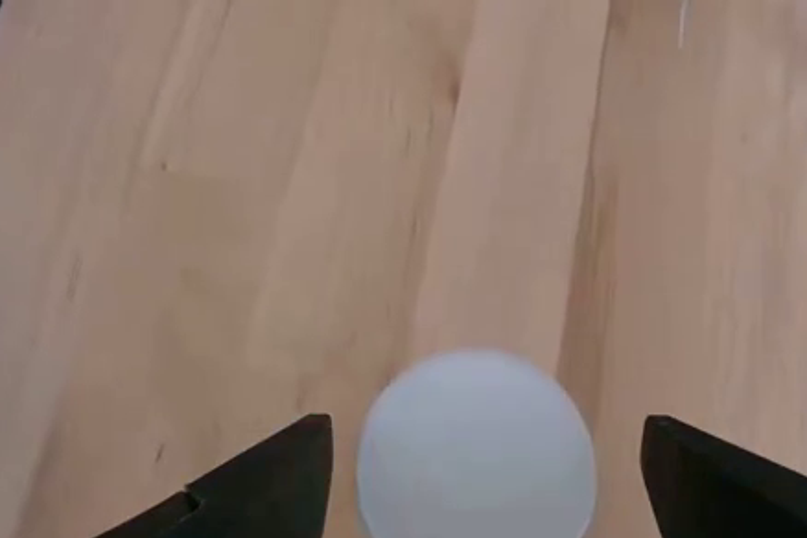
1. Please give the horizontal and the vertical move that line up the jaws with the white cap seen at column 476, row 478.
4 mm to the left; 6 mm down
